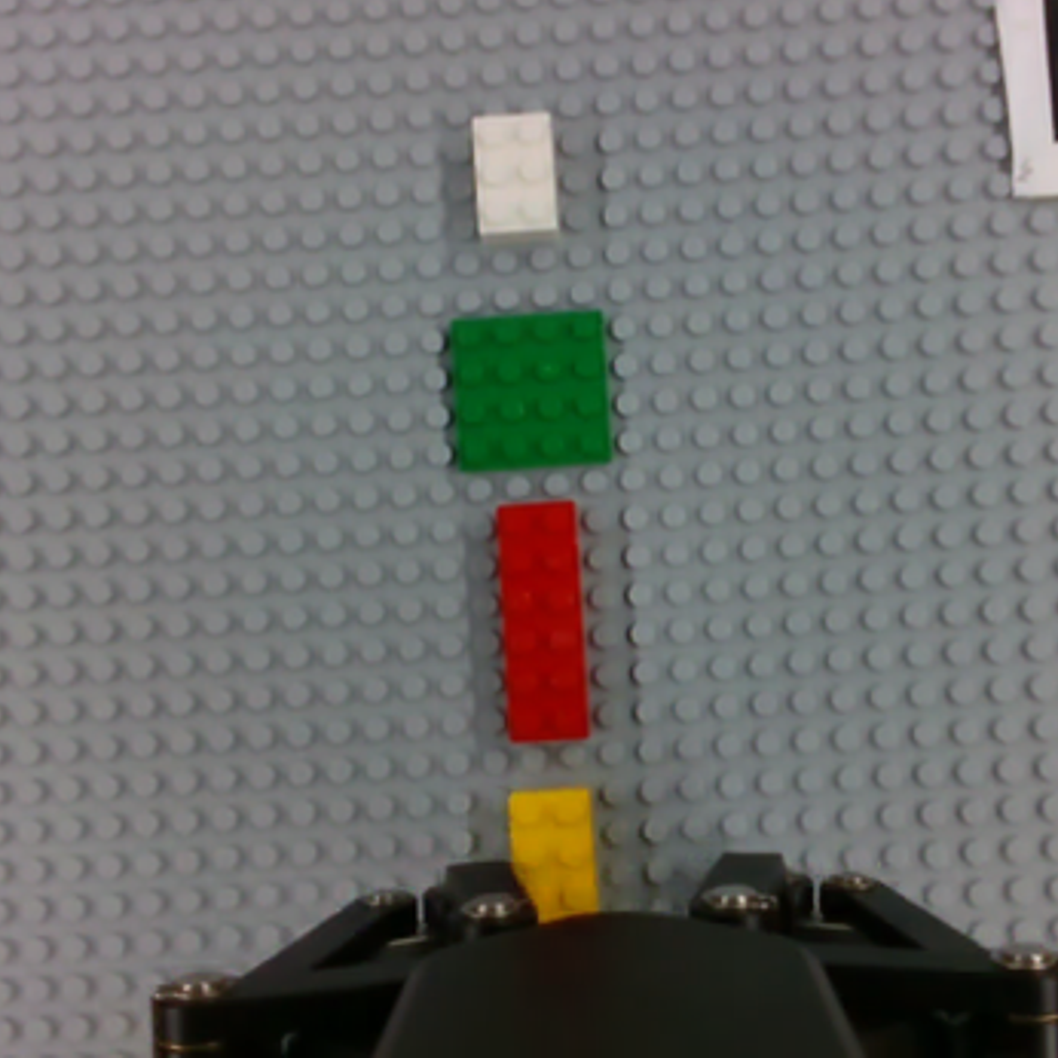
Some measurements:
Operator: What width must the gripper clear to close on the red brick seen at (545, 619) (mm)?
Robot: I'd estimate 16 millimetres.
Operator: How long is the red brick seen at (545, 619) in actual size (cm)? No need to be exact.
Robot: Probably 5 centimetres.
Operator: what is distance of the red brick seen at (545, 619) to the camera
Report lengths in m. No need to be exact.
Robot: 0.27 metres from the camera.
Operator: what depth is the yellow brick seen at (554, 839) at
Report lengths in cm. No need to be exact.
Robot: Looks like 27 centimetres.
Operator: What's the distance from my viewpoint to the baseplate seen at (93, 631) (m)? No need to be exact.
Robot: That's 0.28 metres.
